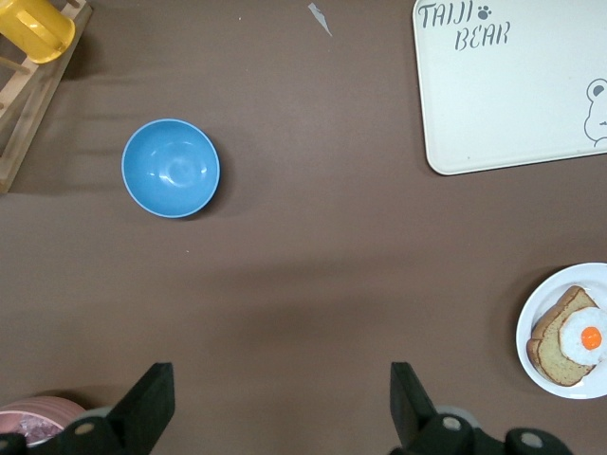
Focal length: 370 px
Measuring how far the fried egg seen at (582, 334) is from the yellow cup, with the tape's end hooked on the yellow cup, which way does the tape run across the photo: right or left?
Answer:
right
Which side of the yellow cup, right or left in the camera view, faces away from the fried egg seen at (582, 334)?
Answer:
left
